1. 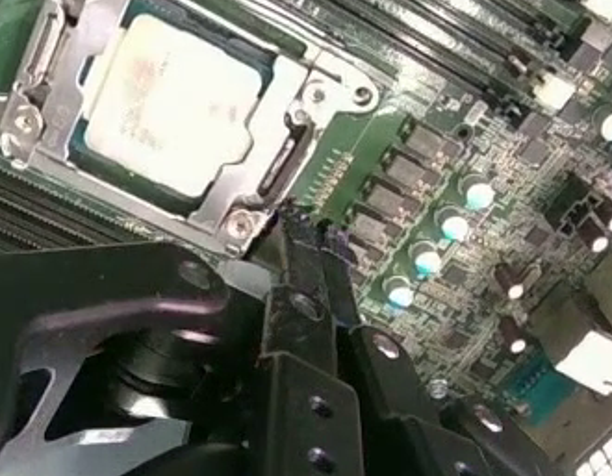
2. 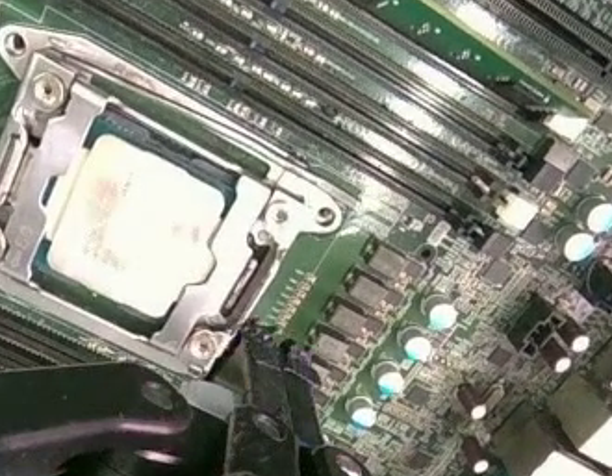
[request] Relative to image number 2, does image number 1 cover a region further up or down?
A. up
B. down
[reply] B.
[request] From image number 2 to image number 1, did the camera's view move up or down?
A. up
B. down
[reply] B.
